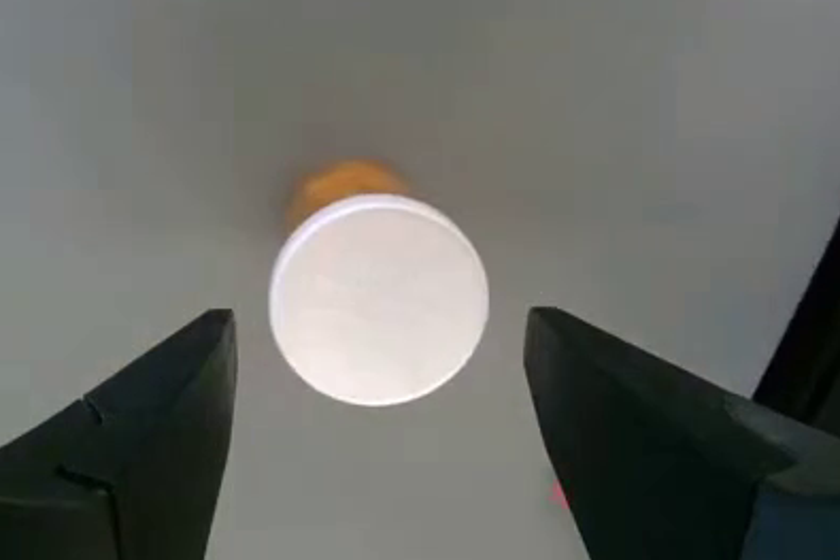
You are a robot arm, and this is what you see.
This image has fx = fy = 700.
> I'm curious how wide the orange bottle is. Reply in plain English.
Close to 4.6 centimeters.
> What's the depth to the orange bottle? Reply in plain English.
The camera is 14.5 centimeters from the orange bottle.
